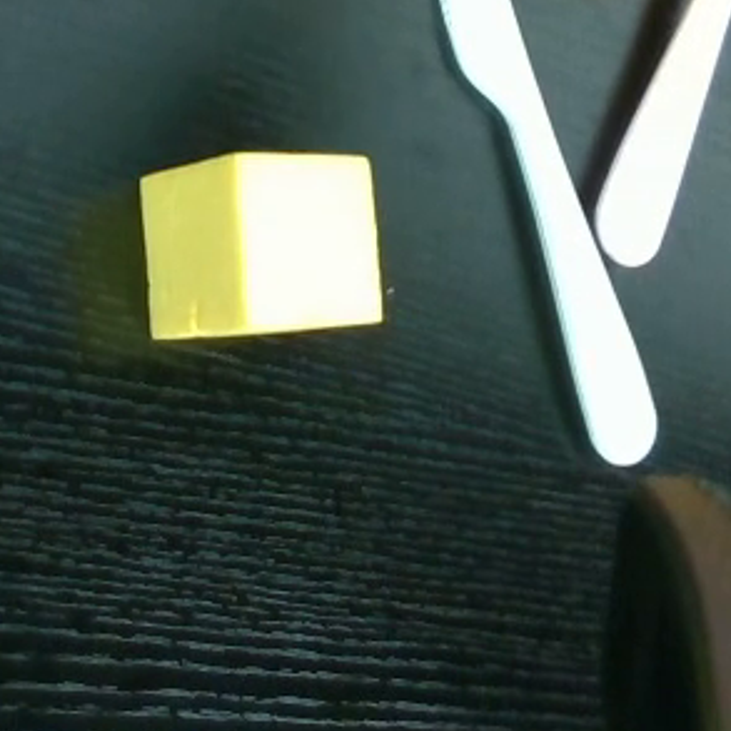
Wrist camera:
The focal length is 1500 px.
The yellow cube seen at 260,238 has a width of 5.1 centimeters.
